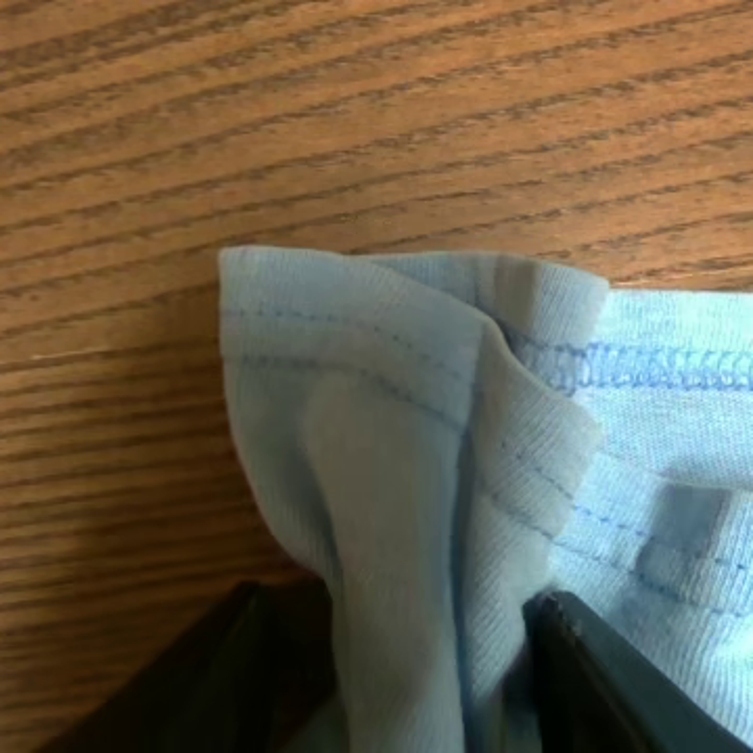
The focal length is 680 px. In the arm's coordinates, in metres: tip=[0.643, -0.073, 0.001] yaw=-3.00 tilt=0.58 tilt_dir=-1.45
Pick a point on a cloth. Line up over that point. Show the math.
Cloth: pixel (521, 429)
Going straight down, the gripper lands at: (403, 618)
Offset right in the image ~ 0.016 m
Offset up in the image ~ 0.026 m
Image right, in the arm's axes = (cos(yaw), sin(yaw)) = (cos(-3.00), sin(-3.00)) = (-0.990, -0.141)
Image up, in the arm's axes = (-sin(yaw), cos(yaw)) = (0.141, -0.990)
Move = offset right * image right + offset up * image up = 0.016 * (-0.990, -0.141) + 0.026 * (0.141, -0.990) = (-0.012, -0.028) m
New position = tip + move = (0.643, -0.073) + (-0.012, -0.028) = (0.631, -0.101) m
Distance to move = sqrt((-0.012)**2 + (-0.028)**2) = 0.030 m
Lined up before moving (within 0.02 m)? 0.030 >= 0.02, so no
